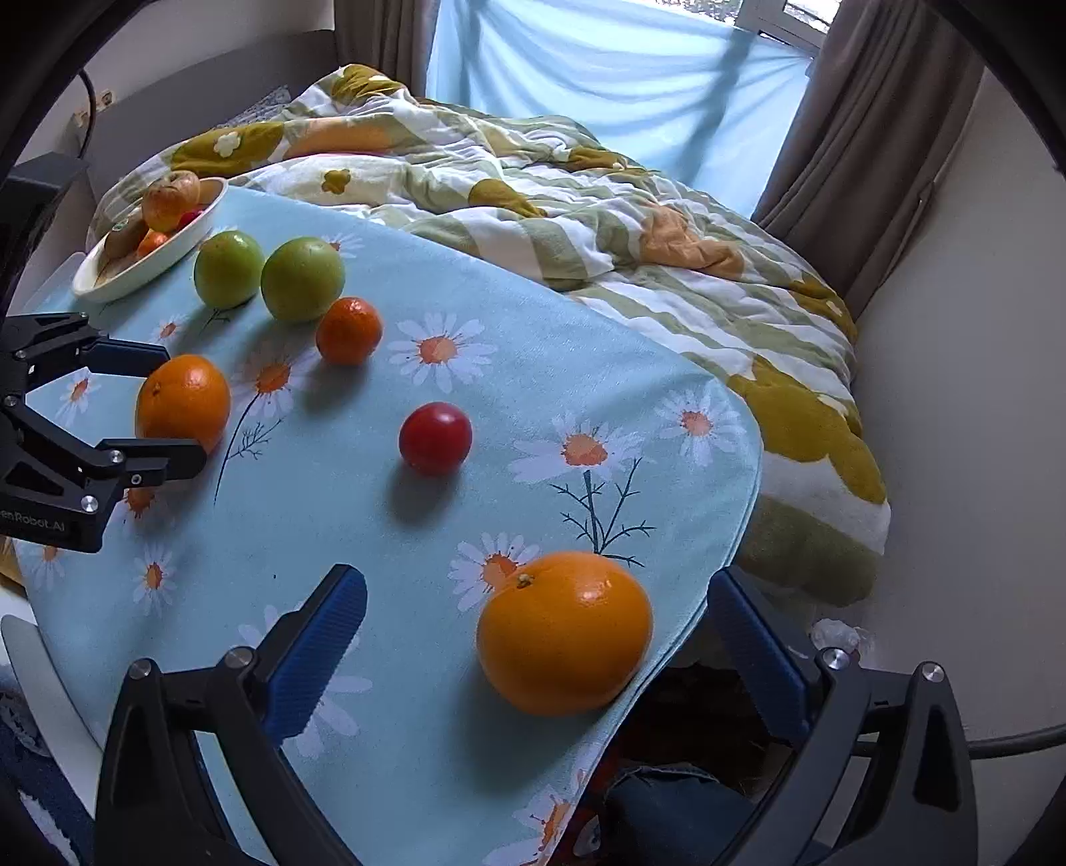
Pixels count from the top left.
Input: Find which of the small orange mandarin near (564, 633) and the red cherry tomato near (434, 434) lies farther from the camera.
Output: red cherry tomato
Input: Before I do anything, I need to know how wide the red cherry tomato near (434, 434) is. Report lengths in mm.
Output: 31
